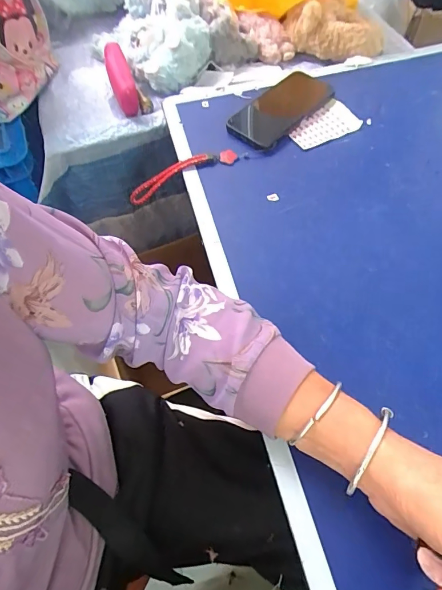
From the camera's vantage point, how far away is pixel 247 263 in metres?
0.451

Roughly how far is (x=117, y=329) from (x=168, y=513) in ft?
0.804

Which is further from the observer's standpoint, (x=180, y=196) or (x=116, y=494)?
(x=180, y=196)

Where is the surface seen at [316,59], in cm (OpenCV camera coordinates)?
(15.8, -39.0, 64.9)

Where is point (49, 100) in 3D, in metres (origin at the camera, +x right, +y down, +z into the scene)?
(-0.277, -0.314, 0.631)

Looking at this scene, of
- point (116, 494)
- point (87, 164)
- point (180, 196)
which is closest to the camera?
point (116, 494)

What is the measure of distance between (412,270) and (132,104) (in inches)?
18.67

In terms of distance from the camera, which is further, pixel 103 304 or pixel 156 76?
pixel 156 76

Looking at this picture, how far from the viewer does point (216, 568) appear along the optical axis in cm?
75.9

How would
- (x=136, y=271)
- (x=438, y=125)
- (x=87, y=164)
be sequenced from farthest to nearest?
1. (x=87, y=164)
2. (x=438, y=125)
3. (x=136, y=271)

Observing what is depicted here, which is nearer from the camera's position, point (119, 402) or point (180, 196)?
point (119, 402)

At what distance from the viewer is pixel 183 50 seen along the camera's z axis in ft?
1.918

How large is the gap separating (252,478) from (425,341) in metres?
0.229

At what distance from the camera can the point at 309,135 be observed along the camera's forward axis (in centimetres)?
54.7

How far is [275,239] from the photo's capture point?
0.466m

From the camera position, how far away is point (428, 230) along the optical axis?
1.509 ft

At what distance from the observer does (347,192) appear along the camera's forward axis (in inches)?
19.56

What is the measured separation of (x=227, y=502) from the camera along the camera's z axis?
0.419 meters

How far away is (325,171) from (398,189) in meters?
0.095

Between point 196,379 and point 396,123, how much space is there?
18.60 inches

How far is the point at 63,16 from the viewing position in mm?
689

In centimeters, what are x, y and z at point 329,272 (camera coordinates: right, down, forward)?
(12.2, -2.5, 44.1)

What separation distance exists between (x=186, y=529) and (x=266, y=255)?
320mm
